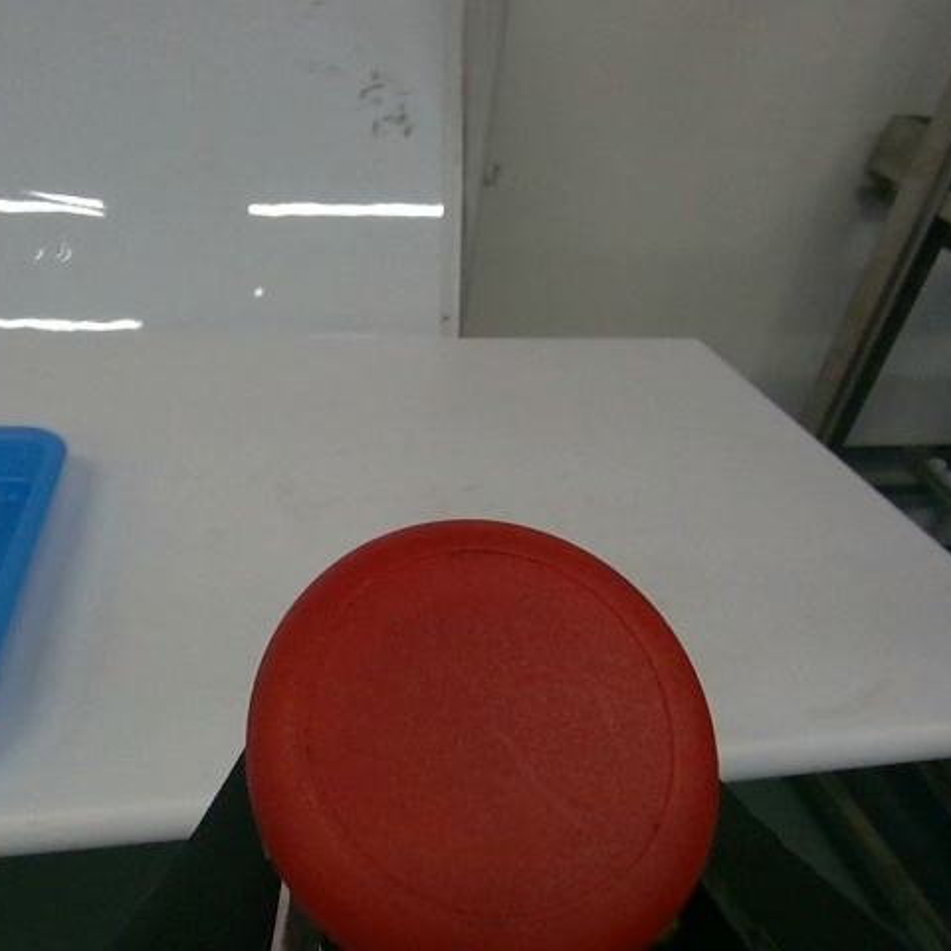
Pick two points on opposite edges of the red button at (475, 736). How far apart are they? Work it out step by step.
Real span ≈ 3.7 cm
Opposite edges: (248, 736), (712, 736)
Span in pixels = 712 - 248 = 464 px
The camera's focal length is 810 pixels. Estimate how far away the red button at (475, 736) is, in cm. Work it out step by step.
Distance from the camera = focal length * real span / span in pixels = 810 * 3.7 / 464 = 6.5 cm
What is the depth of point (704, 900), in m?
0.065
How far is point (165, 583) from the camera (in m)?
0.467
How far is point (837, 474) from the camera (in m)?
0.638
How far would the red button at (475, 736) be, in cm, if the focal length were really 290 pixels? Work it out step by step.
Distance from the camera = focal length * real span / span in pixels = 290 * 3.7 / 464 = 2.3 cm
